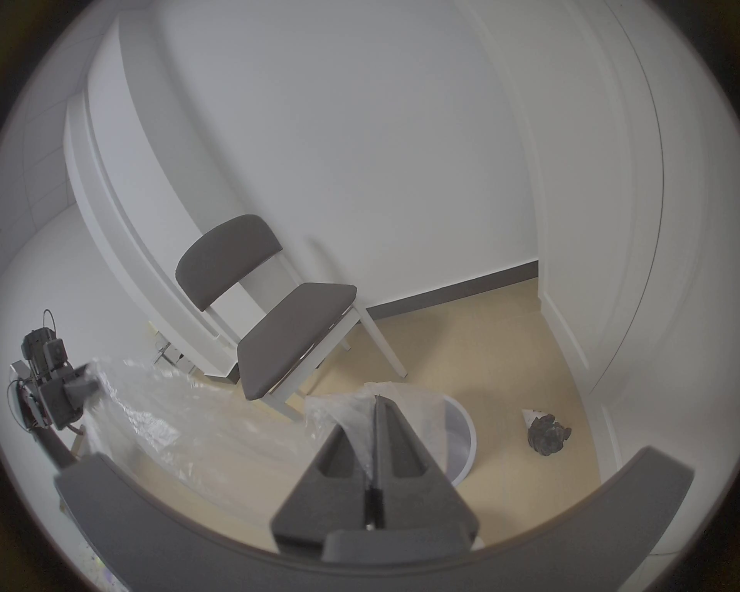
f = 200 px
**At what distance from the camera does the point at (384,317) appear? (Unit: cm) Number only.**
107.9

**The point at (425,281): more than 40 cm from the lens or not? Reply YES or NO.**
YES

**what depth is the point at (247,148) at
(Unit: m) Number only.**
0.636

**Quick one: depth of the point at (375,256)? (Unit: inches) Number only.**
34.1

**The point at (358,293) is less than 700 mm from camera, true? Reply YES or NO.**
NO

